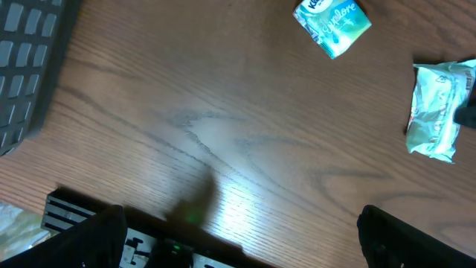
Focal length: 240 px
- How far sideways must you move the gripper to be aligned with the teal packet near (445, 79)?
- right by 10.1 in
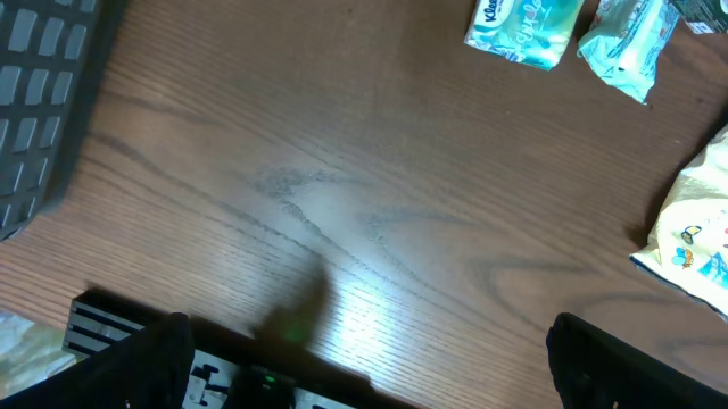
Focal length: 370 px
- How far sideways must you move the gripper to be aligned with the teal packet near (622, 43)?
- right by 7.2 in
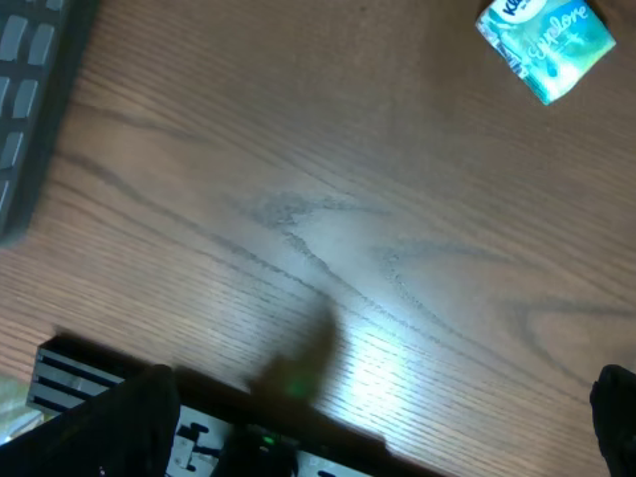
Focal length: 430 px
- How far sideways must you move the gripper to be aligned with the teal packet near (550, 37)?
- right by 4.2 in
